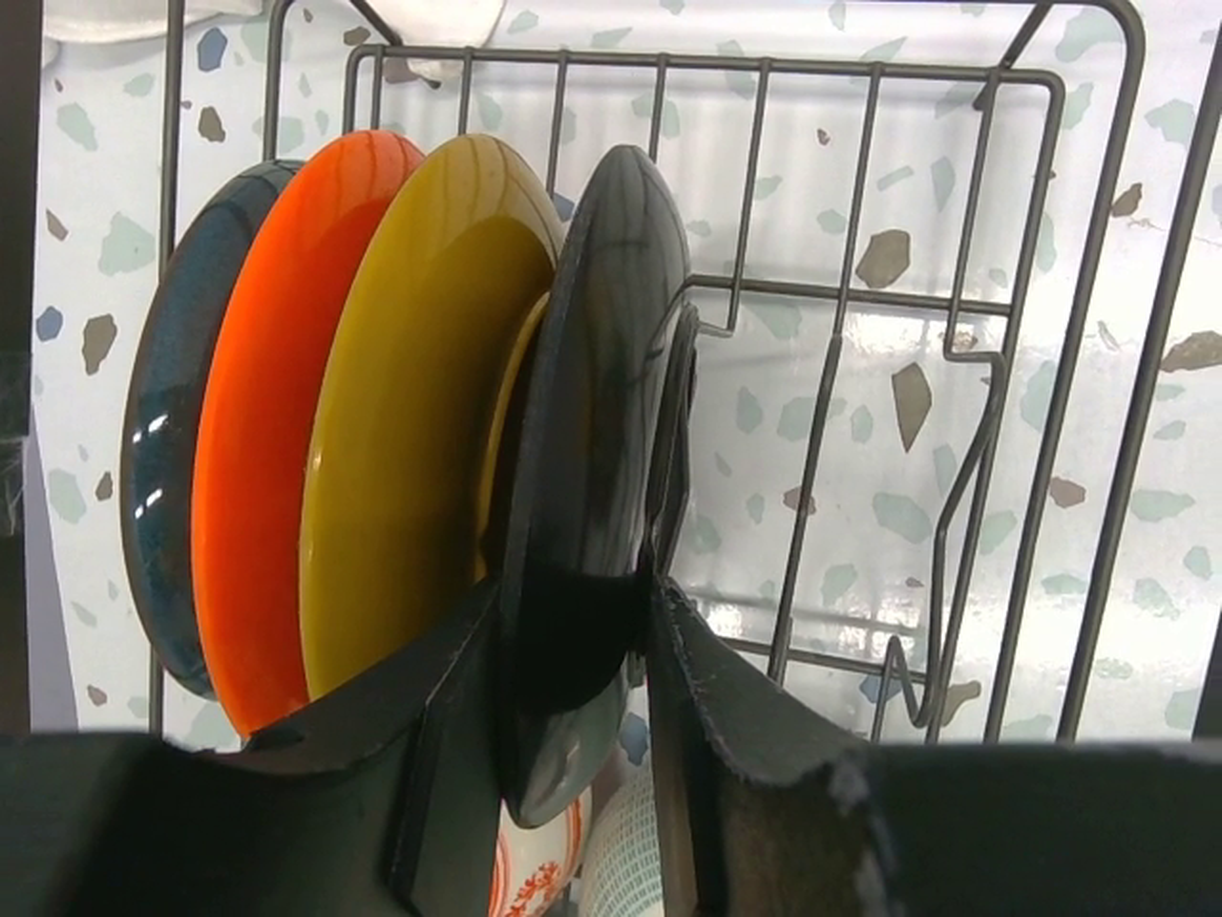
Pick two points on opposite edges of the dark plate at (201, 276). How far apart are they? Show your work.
Physical size: about 9.6 cm
Edge pixels: (152, 647), (230, 182)
Apparent size = sqrt((230 - 152)^2 + (647 - 182)^2) = 471 px
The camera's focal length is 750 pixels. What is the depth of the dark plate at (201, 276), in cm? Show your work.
Distance from the camera = focal length * physical size / apparent size = 750 * 9.6 / 471 = 15.3 cm
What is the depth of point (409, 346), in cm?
11.9
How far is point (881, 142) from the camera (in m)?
0.22
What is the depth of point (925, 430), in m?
0.23
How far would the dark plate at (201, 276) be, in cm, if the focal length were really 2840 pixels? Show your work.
Distance from the camera = focal length * physical size / apparent size = 2840 * 9.6 / 471 = 57.9 cm
